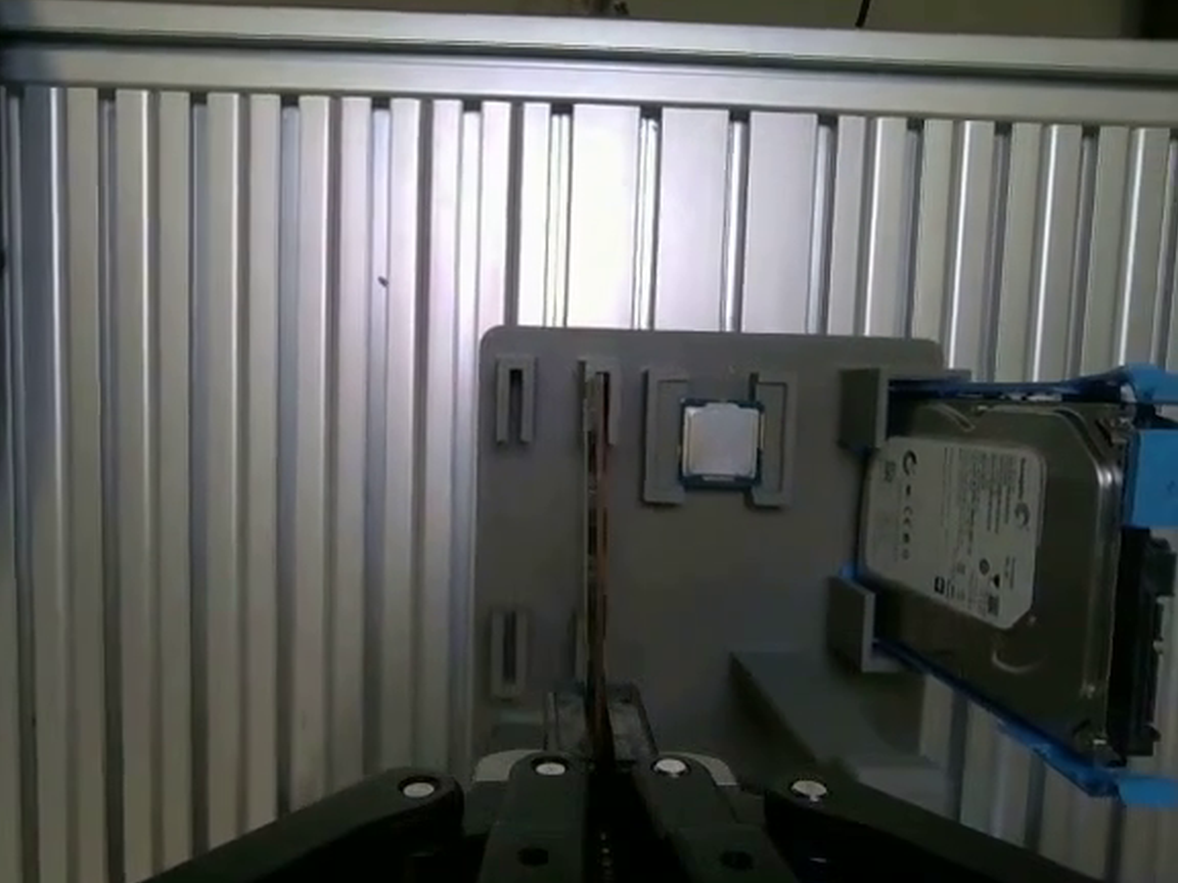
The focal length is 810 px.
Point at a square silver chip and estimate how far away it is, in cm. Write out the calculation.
Location: (720, 428)
Endpoints: (721, 401), (721, 485)
Size in the image = 485 - 401 = 84 px
True size ≈ 3.6 cm
Depth = focal length × true size / size in the image = 810 × 3.6 / 84 = 34.7 cm
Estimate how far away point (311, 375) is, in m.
0.360
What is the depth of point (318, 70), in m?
0.350
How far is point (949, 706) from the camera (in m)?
0.378
